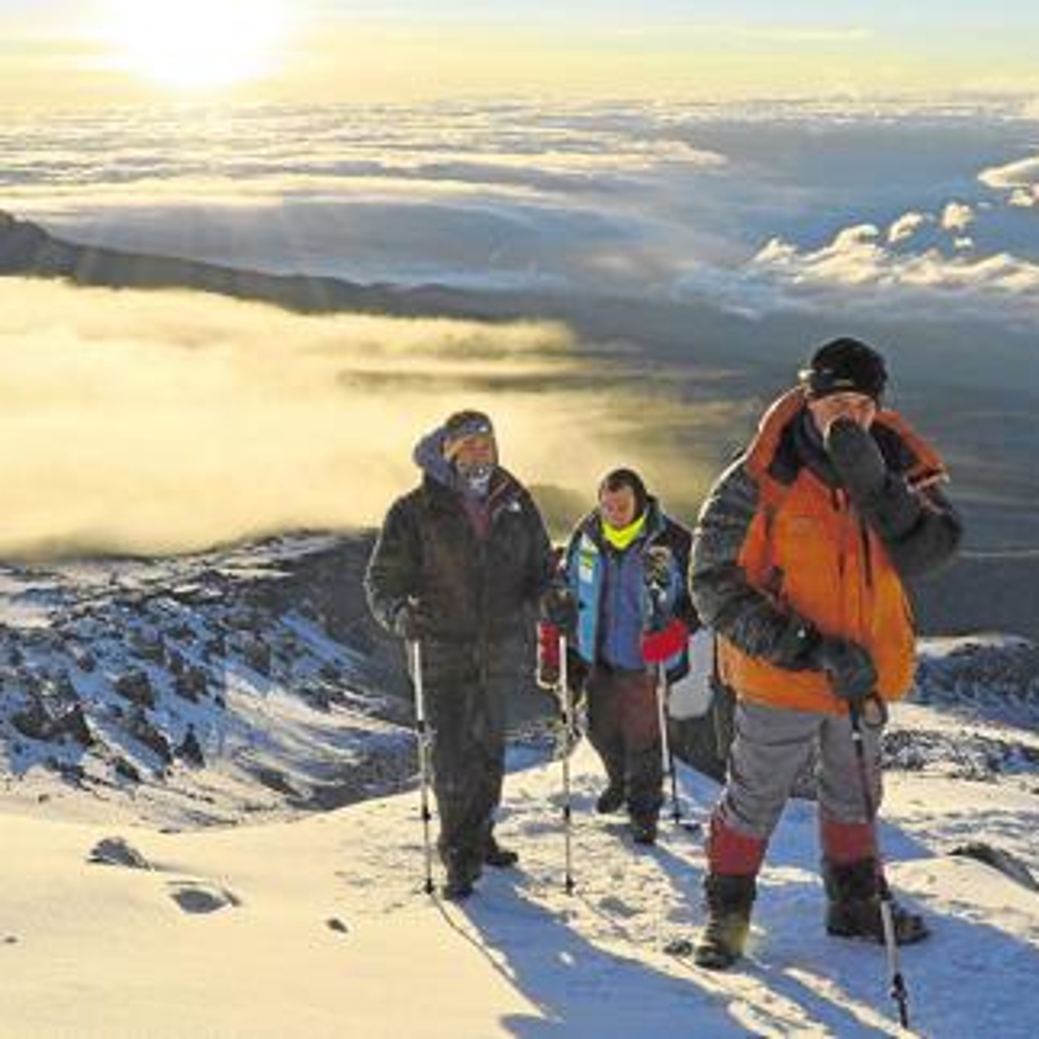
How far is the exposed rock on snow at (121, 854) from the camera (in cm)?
936.7
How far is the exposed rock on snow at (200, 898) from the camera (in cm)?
787.7
